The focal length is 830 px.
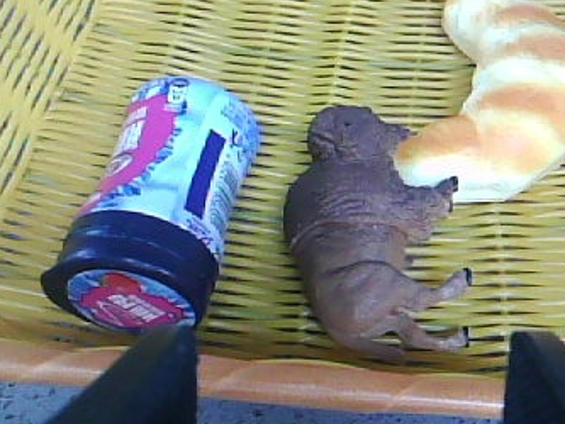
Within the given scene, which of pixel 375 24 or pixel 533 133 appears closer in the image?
pixel 533 133

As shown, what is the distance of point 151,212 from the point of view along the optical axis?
0.836 feet

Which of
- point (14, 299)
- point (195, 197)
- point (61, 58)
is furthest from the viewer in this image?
point (61, 58)

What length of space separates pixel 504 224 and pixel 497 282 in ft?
0.082

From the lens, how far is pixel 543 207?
12.30 inches

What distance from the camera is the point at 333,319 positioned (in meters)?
0.271

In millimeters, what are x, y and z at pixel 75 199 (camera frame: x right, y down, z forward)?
(-75, -5, 312)

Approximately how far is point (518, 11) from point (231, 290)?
0.159m

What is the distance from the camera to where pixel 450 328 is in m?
0.283

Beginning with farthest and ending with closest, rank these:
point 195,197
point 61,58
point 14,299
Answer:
point 61,58 > point 14,299 > point 195,197

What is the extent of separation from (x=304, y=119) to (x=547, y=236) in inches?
4.22

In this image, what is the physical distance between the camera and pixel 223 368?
20.7 centimetres

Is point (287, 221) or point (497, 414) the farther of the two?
point (287, 221)

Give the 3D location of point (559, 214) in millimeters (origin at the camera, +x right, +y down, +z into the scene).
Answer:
(105, 1, 311)

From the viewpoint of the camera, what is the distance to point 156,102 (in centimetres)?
28.3

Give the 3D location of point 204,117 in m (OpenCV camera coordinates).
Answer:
(-0.026, -0.031, 0.281)

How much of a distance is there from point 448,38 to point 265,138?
99 mm

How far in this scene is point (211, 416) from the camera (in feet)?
0.938

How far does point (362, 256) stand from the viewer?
0.275 metres

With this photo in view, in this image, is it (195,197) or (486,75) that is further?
(486,75)

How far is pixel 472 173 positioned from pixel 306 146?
7.1cm

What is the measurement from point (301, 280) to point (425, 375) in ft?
0.301

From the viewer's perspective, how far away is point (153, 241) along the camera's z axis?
0.251m
